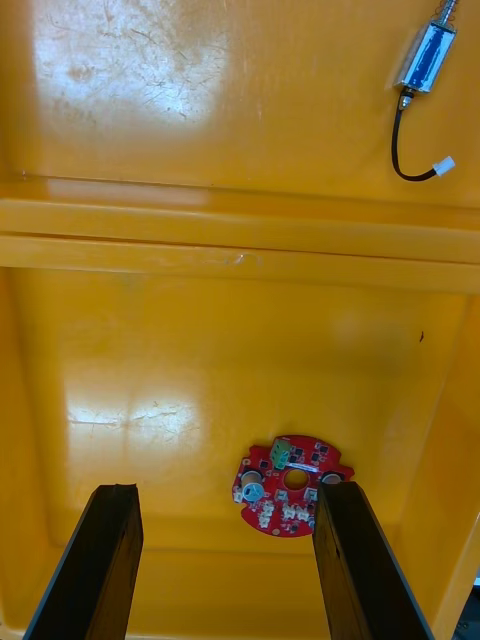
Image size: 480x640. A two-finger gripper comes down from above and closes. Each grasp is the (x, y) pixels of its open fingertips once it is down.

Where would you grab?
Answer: [[381, 155], [445, 155]]

